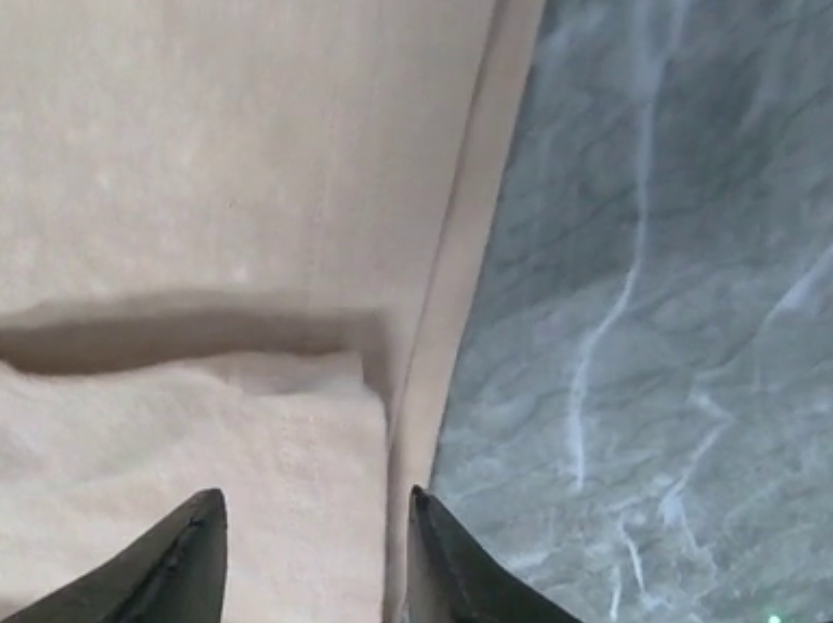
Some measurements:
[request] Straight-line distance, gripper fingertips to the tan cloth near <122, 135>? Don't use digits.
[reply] Three inches.
